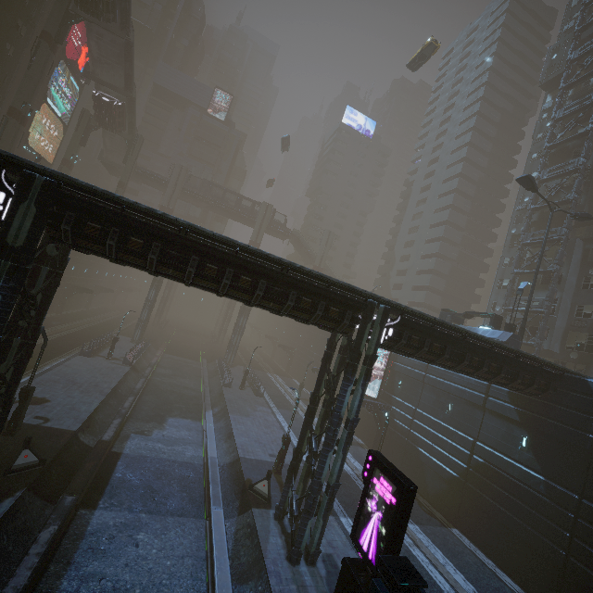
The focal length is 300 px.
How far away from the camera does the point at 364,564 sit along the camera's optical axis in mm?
10234

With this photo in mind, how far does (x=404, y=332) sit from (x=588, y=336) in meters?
27.4

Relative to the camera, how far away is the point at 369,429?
31438 millimetres

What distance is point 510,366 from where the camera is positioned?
16.3 meters

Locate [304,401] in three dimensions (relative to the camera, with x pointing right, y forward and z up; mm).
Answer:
(1069, 40250, -14276)

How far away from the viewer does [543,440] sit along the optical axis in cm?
1736

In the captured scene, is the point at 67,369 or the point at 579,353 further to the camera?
the point at 579,353

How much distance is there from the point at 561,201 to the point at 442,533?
114 feet

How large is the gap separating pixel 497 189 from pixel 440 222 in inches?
512

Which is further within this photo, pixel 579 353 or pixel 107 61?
pixel 107 61

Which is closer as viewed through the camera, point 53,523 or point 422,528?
point 53,523

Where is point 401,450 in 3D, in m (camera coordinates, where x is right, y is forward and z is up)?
(9.44, 26.61, -13.85)

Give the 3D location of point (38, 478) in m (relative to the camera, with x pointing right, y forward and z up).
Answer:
(-11.63, 13.36, -8.20)

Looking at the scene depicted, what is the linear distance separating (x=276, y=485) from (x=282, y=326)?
53205 mm

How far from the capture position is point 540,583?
51.0 ft

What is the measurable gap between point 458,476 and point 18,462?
25651 millimetres

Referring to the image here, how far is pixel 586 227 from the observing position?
106ft

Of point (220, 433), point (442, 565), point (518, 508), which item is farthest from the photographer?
point (220, 433)

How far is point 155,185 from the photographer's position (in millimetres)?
56031

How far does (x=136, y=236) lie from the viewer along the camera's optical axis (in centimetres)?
1075

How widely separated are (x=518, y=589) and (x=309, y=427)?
1450 cm

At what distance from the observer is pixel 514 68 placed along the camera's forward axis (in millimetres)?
56281

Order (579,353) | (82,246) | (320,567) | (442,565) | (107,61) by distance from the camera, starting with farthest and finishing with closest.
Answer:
1. (107,61)
2. (579,353)
3. (442,565)
4. (320,567)
5. (82,246)
